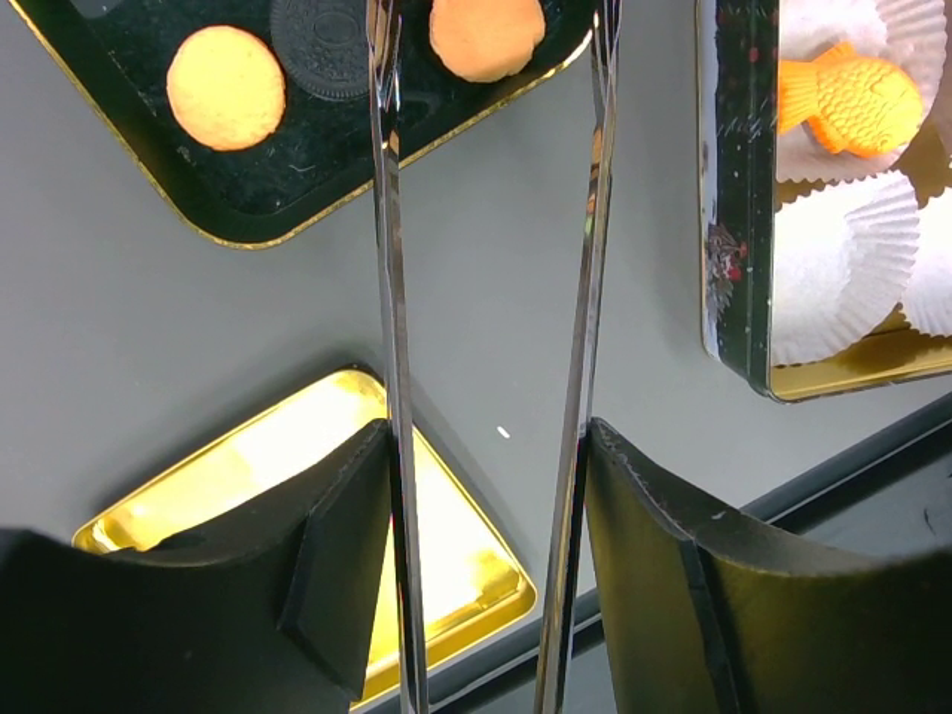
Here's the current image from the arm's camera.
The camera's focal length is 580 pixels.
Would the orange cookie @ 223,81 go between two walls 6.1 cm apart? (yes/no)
yes
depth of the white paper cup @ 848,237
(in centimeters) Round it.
~26 cm
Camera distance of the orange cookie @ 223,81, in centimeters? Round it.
~21 cm
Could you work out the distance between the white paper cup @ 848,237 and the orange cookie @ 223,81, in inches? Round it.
~11 in
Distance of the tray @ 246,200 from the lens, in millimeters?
~237 mm
